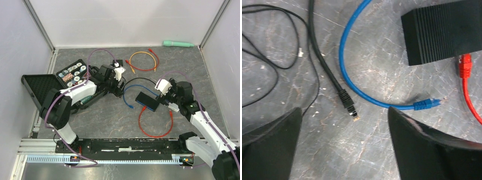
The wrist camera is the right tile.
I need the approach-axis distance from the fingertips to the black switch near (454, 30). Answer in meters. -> 0.101 meters
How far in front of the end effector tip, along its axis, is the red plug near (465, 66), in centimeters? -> 8.2 centimeters
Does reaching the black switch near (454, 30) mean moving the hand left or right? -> right
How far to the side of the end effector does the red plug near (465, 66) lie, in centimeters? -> 16.3 centimeters to the right
